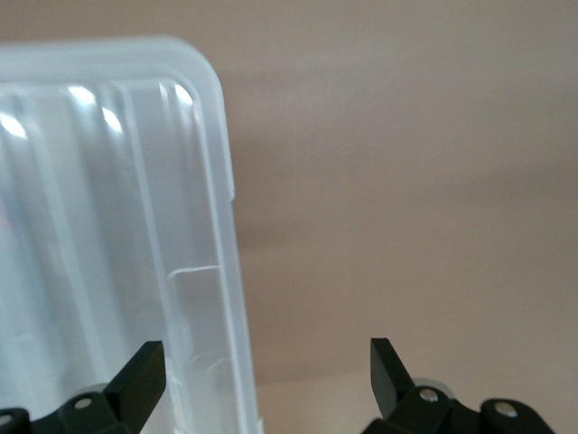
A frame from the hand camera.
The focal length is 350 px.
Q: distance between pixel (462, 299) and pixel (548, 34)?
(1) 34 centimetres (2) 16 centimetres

1

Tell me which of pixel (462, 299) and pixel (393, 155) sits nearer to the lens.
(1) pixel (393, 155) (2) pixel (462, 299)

1

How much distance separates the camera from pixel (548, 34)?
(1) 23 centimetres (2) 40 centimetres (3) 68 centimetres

2

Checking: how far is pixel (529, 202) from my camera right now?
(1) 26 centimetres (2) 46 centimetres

2

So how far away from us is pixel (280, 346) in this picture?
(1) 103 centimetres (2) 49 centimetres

2

